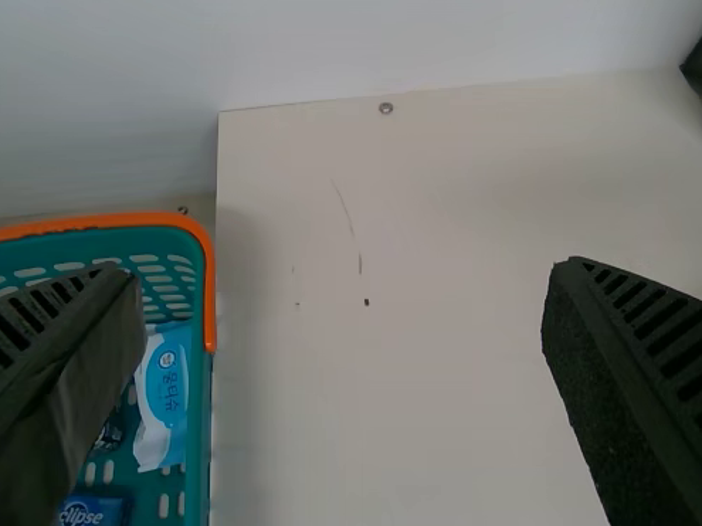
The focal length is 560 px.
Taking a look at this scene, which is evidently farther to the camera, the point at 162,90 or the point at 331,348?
the point at 162,90

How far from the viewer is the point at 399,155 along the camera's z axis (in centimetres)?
52.9

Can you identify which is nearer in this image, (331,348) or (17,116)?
(331,348)

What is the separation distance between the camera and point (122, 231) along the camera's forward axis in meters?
0.47

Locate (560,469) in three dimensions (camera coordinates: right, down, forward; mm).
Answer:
(153, 151, 403)

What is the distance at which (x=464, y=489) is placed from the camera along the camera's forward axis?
15.86 inches

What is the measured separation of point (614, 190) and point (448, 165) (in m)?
0.16

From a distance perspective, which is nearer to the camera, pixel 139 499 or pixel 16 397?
pixel 16 397

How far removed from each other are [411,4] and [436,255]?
219 mm

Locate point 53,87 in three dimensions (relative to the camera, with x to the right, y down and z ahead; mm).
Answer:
(-274, -162, 512)

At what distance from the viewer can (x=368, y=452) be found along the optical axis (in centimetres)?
41.8

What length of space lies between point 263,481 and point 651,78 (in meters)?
0.54

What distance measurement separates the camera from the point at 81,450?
0.09 metres

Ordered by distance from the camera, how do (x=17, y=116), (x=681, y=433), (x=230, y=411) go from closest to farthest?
(x=681, y=433)
(x=230, y=411)
(x=17, y=116)

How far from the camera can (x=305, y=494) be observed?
0.41 meters

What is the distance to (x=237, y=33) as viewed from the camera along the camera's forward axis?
475mm

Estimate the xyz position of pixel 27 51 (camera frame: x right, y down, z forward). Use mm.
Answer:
(-276, -181, 473)

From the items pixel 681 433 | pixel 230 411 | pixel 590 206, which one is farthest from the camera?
pixel 590 206

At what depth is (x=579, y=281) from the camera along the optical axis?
10.2cm

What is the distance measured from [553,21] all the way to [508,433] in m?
0.37

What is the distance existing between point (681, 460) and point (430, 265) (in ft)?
1.35

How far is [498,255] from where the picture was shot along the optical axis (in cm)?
47.8

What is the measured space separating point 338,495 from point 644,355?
0.36m
